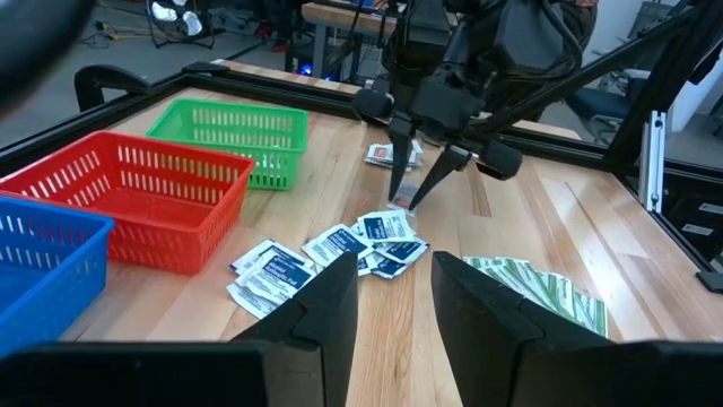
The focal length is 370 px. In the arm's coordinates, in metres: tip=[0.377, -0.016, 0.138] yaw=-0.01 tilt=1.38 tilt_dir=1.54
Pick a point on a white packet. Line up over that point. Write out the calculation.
White packet: at (337, 242)
Where the gripper would land: below the picture
Gap right in the picture ≈ -0.021 m
Gap up in the picture ≈ 0.191 m
Picture right, in the arm's axes = (cos(yaw), sin(yaw)) = (cos(-0.01), sin(-0.01)) = (1.000, -0.010)
Picture up, in the arm's axes = (-sin(yaw), cos(yaw)) = (0.010, 1.000)
Move = gap right · picture right + gap up · picture up = -0.021 · (1.000, -0.010) + 0.191 · (0.010, 1.000) = (-0.019, 0.191) m
Target = tip + move = (0.377, -0.016) + (-0.019, 0.191) = (0.358, 0.175) m
Length of the move = √((-0.019)² + 0.191²) = 0.192 m
Lined up already (within 0.02 m)? 0.192 ≥ 0.02, so no
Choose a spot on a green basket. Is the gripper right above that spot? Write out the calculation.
Green basket: at (246, 130)
Where the gripper would land: below the picture
Gap right in the picture ≈ -0.148 m
Gap up in the picture ≈ 0.357 m
Picture right, in the arm's axes = (cos(yaw), sin(yaw)) = (cos(-0.01), sin(-0.01)) = (1.000, -0.010)
Picture up, in the arm's axes = (-sin(yaw), cos(yaw)) = (0.010, 1.000)
Move = gap right · picture right + gap up · picture up = -0.148 · (1.000, -0.010) + 0.357 · (0.010, 1.000) = (-0.144, 0.358) m
Target = tip + move = (0.377, -0.016) + (-0.144, 0.358) = (0.233, 0.342) m
Length of the move = √((-0.144)² + 0.358²) = 0.386 m
Lined up (within 0.02 m)? 0.386 ≥ 0.02, so no
